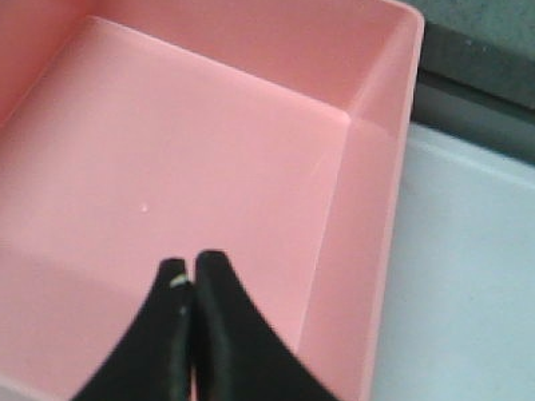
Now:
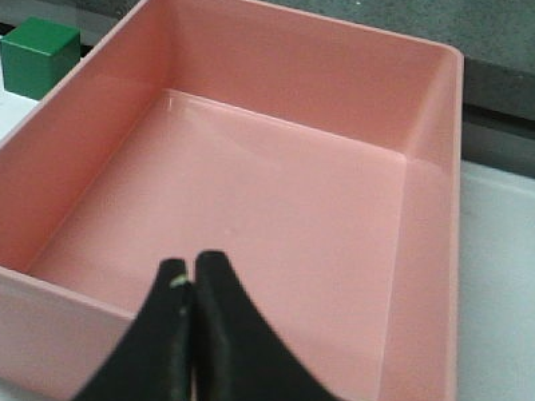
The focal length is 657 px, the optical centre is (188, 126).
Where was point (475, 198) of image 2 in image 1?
[418, 169]
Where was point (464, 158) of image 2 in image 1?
[412, 120]
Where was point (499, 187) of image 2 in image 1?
[442, 157]
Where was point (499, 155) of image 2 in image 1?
[448, 121]
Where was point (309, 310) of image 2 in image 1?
hidden
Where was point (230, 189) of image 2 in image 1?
[153, 150]
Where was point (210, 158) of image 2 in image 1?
[134, 110]
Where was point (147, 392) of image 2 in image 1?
on the gripper
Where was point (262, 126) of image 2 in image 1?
[197, 71]
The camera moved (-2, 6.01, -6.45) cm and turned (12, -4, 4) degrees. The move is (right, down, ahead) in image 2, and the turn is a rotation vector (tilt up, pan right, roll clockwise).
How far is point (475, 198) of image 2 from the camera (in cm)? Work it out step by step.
Match in image 1: (418, 169)
Lens distortion: small
Corrected for the turn = (418, 169) rotated by (-12, 4, -4) degrees = (488, 295)
Disparity in y = 295 - 198 = 97 px
Pixels from centre = 295 - 126 = 169 px
Depth = (focal length * move down - pixels from centre * move ahead) / disparity = (657 * 6.01 - 169 * (-6.45)) / 97 = (3948.57 - (-1090.05)) / 97 = 5038.62 / 97 = 51.9 cm
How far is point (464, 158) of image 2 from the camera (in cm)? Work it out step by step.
Match in image 1: (412, 120)
Lens distortion: small
Corrected for the turn = (412, 120) rotated by (-12, 4, -4) degrees = (473, 243)
Disparity in y = 243 - 158 = 85 px
Pixels from centre = 243 - 126 = 117 px
Depth = (focal length * move down - pixels from centre * move ahead) / disparity = (657 * 6.01 - 117 * (-6.45)) / 85 = (3948.57 - (-754.65)) / 85 = 4703.22 / 85 = 55.3 cm
